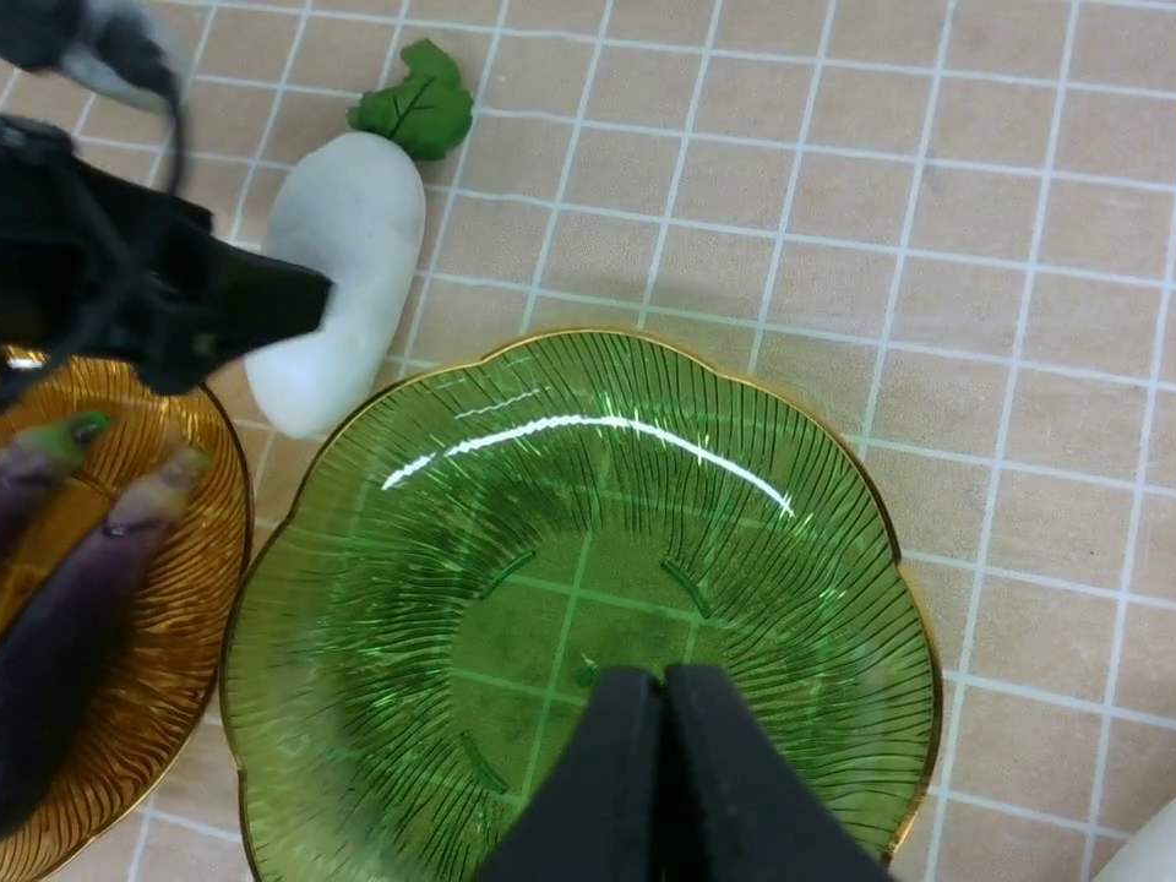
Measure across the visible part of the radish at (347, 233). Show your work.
Real span ≈ 5.7 cm
Edges: (273, 207), (418, 259)
Span in pixels = sqrt((418 - 273)^2 + (259 - 207)^2) = 154 px
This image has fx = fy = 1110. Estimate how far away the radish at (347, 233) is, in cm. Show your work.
Distance = focal length * real span / span in pixels = 1110 * 5.7 / 154 = 41.1 cm
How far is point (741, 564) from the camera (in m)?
0.408
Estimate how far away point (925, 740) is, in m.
0.351
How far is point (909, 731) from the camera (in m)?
0.357
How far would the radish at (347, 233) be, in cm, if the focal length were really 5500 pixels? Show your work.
Distance = focal length * real span / span in pixels = 5500 * 5.7 / 154 = 203.6 cm
